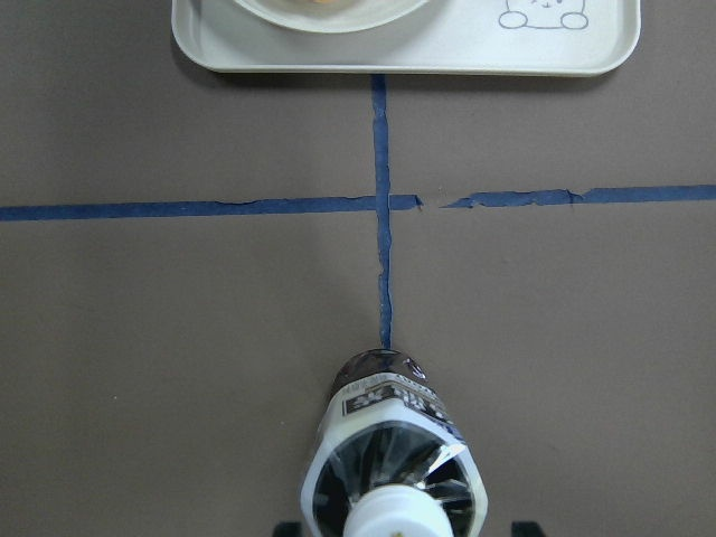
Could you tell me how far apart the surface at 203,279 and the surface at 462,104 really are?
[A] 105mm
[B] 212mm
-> [B]
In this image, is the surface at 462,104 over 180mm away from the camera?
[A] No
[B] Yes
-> [B]
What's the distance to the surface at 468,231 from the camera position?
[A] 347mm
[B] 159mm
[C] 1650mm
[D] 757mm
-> [A]
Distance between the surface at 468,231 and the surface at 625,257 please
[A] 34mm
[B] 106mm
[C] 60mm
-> [B]
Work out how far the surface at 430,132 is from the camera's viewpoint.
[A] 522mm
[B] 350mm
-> [B]
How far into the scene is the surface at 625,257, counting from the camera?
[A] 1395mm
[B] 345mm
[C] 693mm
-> [B]
